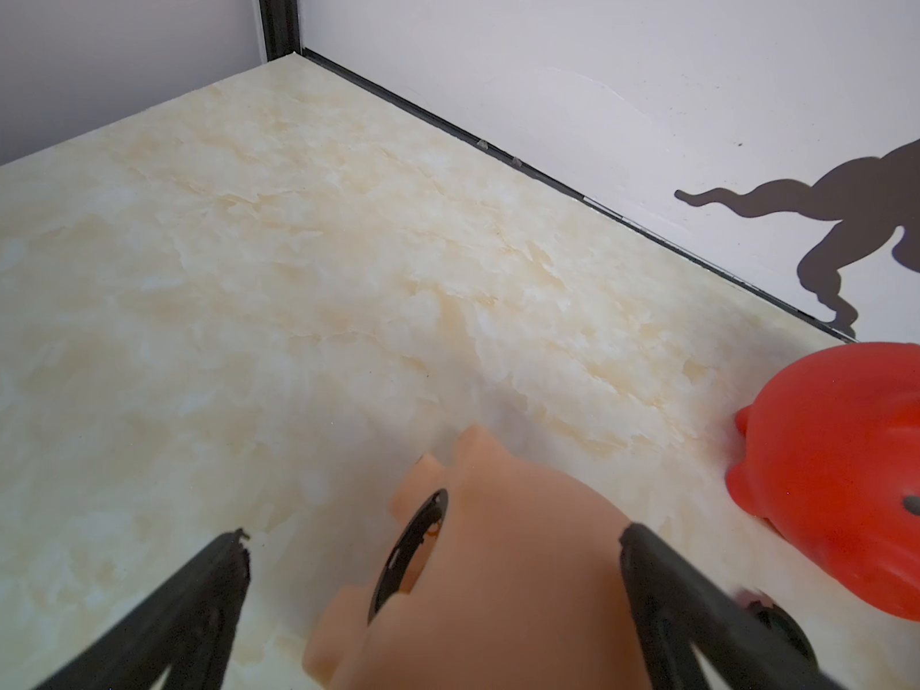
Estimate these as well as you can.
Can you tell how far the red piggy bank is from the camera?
16.1 cm

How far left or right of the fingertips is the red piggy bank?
right by 18.0 cm

